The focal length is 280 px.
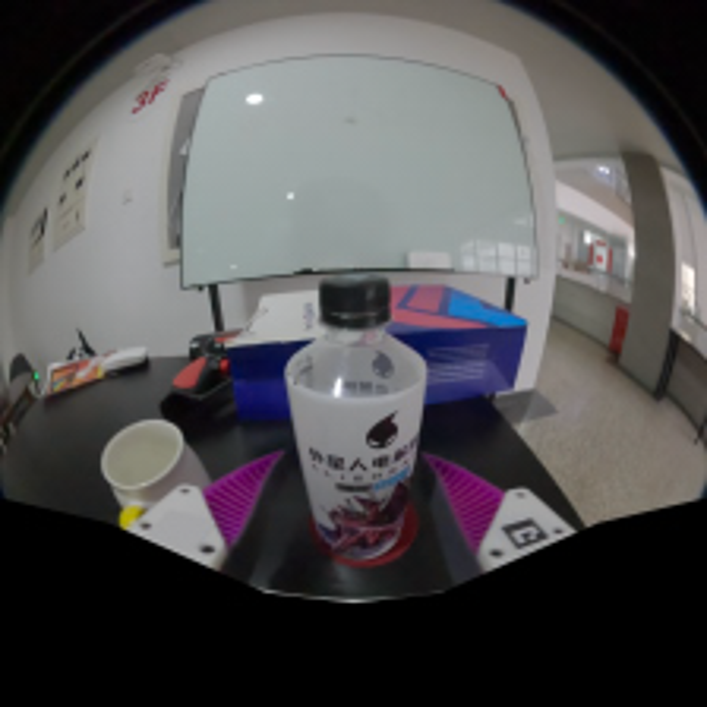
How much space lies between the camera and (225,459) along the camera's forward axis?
0.26 meters

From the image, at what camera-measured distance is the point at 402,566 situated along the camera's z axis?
0.16 metres

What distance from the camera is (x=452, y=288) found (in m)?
0.55

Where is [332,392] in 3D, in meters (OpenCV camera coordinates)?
(-0.007, 0.014, 0.098)

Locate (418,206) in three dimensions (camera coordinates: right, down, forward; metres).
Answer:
(0.192, -0.436, 0.728)

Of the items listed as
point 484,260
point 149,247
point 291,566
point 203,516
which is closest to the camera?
point 203,516

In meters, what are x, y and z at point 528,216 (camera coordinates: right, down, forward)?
(0.633, -0.494, 0.755)

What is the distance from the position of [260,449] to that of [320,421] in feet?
0.71

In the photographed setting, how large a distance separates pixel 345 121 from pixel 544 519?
3.159 feet

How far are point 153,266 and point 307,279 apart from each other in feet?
2.75

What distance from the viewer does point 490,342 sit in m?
0.34

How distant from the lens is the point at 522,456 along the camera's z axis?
253 millimetres

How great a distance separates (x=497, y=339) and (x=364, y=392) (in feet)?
1.00

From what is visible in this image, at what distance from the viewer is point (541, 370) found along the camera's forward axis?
2076 millimetres

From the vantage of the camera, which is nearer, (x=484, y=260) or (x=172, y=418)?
(x=172, y=418)

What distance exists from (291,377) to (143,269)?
1511 millimetres

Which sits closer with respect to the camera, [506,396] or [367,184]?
[367,184]

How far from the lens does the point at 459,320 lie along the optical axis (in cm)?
35.9

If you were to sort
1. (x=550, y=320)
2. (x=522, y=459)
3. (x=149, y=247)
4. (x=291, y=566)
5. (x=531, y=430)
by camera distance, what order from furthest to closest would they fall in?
(x=550, y=320) > (x=531, y=430) > (x=149, y=247) > (x=522, y=459) > (x=291, y=566)

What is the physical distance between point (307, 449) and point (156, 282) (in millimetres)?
1465

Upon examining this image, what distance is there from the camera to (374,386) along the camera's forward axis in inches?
3.91

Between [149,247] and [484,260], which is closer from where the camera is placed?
[484,260]

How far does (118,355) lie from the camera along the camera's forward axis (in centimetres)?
45.7
